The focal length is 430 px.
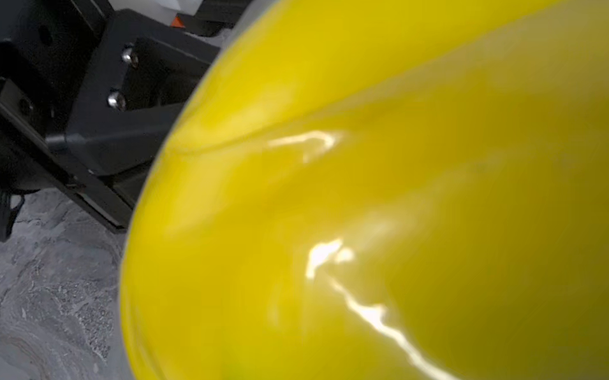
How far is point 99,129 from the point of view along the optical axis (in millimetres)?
150

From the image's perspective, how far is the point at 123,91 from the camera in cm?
15.7

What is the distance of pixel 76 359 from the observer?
30.7 centimetres

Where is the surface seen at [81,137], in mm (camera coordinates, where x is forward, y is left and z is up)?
(150, 81, 17)

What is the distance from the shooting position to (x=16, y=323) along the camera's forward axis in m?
0.35

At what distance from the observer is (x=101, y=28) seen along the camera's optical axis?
17.2cm

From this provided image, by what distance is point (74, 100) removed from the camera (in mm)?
160

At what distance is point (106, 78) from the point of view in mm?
159

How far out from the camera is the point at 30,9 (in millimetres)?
156

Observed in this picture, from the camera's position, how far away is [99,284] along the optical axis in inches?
13.56
